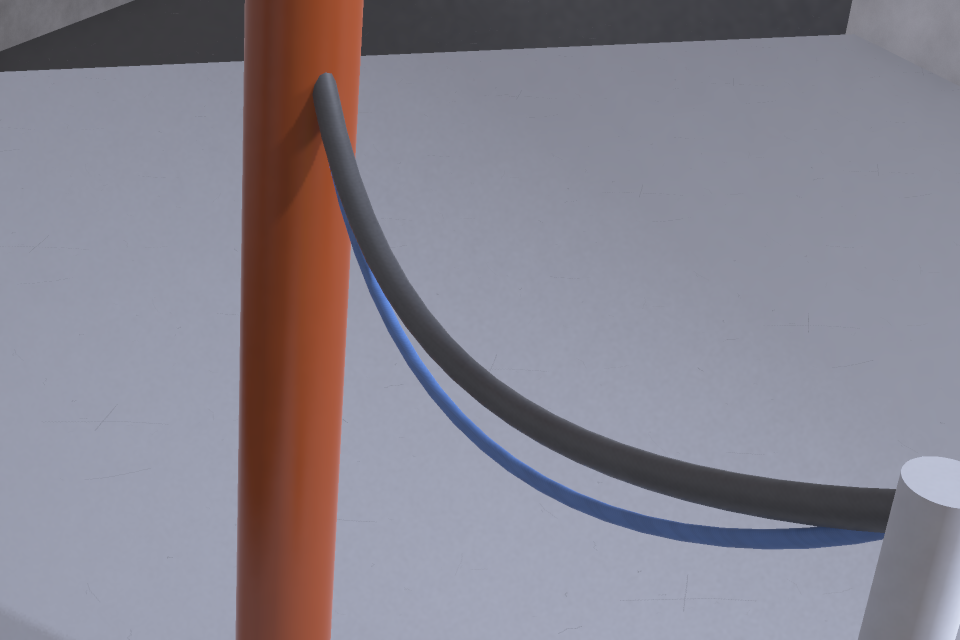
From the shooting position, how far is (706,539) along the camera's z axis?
9.63 inches

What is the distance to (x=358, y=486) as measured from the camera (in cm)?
62.3

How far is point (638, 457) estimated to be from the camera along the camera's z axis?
25.8cm

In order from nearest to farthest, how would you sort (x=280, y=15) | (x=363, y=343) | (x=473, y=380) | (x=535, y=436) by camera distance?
(x=535, y=436)
(x=473, y=380)
(x=280, y=15)
(x=363, y=343)

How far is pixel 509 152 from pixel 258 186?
0.630 meters

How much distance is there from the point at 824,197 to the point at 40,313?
50.3 cm

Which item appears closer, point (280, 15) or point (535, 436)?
point (535, 436)

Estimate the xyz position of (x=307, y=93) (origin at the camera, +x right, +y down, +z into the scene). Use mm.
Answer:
(-41, -54, 354)

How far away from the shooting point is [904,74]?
4.035 feet

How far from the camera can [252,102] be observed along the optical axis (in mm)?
360

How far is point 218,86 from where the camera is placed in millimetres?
1056

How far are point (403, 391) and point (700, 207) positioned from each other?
1.019ft

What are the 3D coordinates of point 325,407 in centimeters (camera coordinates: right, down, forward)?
(-4.1, 2.3, 39.8)

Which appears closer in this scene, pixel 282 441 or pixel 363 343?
pixel 282 441

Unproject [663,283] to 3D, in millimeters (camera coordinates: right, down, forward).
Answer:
(102, -20, 827)

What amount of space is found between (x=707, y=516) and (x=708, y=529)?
0.388 metres

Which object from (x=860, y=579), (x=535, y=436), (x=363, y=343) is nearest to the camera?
(x=535, y=436)

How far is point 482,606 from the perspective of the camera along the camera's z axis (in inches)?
21.99

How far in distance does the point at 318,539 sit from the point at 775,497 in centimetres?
21.5

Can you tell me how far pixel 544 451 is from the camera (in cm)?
66.0

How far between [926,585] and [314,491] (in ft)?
0.774

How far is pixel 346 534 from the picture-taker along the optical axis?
0.592 metres

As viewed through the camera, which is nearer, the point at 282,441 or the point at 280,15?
the point at 280,15
